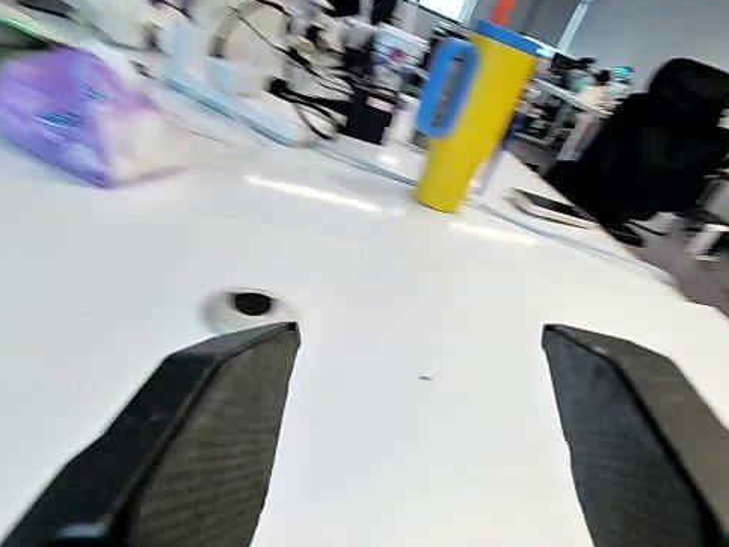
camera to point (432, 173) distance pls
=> Point (432, 173) sits about 58.4cm away.
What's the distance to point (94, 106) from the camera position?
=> It's about 38.2cm away.
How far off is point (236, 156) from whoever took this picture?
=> The camera is 53.3cm from point (236, 156).
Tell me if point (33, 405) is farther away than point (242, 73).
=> nope
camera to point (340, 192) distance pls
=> About 54.1cm from the camera.
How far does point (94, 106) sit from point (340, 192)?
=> ~24.0cm
